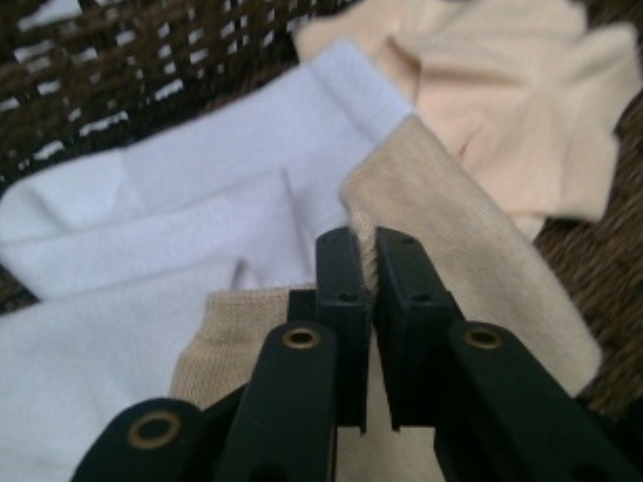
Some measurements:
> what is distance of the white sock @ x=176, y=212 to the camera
approximately 143 millimeters
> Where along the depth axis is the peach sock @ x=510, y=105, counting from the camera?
approximately 170 millimeters
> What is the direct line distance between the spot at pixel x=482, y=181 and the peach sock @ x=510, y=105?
approximately 32 millimeters
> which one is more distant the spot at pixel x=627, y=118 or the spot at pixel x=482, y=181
the spot at pixel x=627, y=118
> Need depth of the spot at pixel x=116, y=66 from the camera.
approximately 155 millimeters
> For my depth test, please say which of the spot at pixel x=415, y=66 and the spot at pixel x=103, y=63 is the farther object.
the spot at pixel x=415, y=66
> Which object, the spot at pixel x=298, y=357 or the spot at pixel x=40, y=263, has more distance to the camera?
the spot at pixel x=40, y=263
